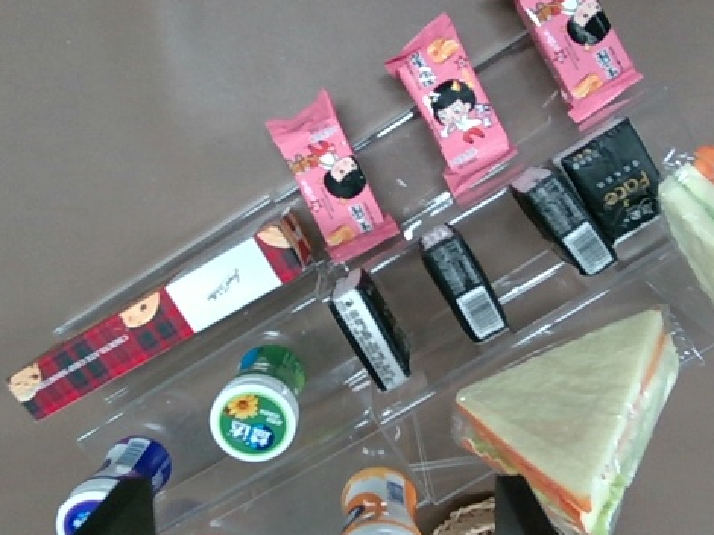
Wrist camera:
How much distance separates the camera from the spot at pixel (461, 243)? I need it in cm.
Its depth is about 37.4 centimetres.
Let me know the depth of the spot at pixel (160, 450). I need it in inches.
I'd say 18.2 inches.
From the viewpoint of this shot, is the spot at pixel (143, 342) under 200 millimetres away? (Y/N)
N
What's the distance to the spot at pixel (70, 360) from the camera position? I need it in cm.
It's about 42.9 centimetres away.
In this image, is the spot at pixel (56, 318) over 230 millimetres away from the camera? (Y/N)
Y
